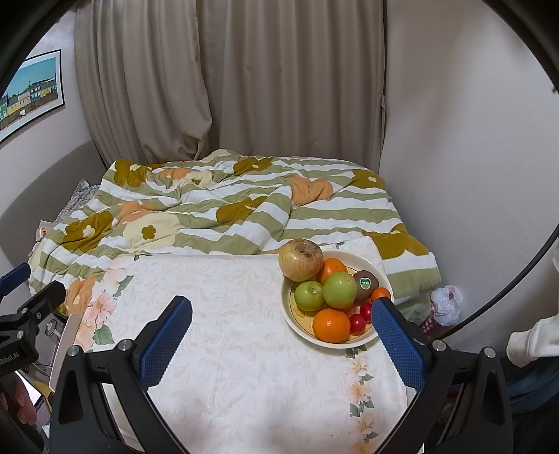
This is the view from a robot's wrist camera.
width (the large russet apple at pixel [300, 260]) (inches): 2.8
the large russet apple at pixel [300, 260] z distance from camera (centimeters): 32.5
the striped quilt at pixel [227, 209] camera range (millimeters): 838
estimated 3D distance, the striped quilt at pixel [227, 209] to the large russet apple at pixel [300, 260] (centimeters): 58.6
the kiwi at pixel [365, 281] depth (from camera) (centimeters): 33.7
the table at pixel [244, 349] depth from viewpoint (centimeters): 30.5
